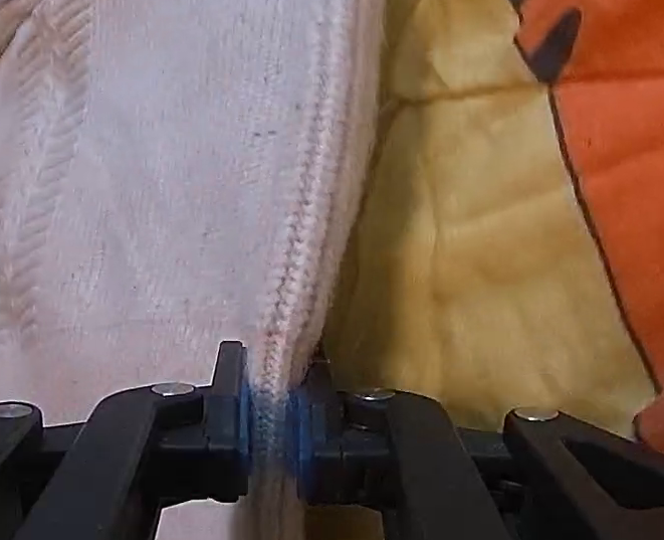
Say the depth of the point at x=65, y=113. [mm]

332 millimetres

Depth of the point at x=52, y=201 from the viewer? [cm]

31.5 centimetres

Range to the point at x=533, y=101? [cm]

15.0 centimetres

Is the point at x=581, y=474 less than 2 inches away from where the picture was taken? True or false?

false

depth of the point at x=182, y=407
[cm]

10.0 centimetres

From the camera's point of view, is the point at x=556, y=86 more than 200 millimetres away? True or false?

false

